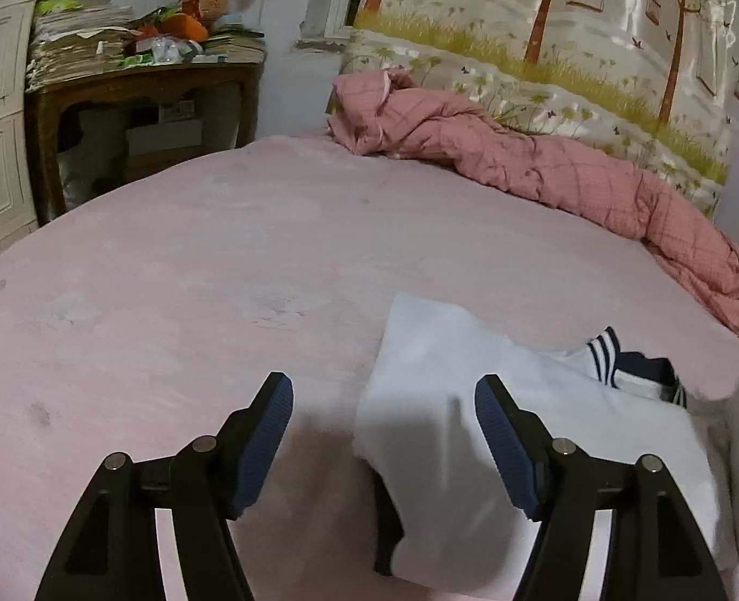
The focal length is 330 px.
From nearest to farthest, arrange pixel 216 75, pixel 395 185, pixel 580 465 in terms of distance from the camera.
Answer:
1. pixel 580 465
2. pixel 395 185
3. pixel 216 75

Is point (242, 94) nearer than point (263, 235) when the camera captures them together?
No

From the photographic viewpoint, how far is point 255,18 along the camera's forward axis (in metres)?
0.933

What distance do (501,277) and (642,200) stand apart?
68.4cm

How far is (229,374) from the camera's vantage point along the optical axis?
21.1 centimetres

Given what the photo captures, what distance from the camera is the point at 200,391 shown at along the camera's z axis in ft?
0.634

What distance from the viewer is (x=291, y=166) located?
58.7 centimetres

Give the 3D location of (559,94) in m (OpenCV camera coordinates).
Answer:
(0.570, -0.617, 0.737)

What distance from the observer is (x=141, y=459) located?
0.144m

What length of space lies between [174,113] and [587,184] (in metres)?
1.472

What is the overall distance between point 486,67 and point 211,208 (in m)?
0.950

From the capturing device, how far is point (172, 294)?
0.262 metres

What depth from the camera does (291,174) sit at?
0.548 m

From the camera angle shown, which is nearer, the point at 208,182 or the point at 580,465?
the point at 580,465

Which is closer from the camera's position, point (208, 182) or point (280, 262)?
point (280, 262)

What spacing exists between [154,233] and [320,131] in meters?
0.704

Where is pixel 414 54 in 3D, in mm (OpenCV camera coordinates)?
(130, -746, 804)

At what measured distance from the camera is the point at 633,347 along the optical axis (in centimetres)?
31.6

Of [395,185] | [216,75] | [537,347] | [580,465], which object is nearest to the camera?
[580,465]

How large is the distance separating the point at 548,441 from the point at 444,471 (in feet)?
0.253

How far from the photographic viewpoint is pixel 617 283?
45.6 centimetres

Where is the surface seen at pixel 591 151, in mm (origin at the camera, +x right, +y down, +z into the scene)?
(603, -406, 691)

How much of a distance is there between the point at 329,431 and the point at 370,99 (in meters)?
0.697
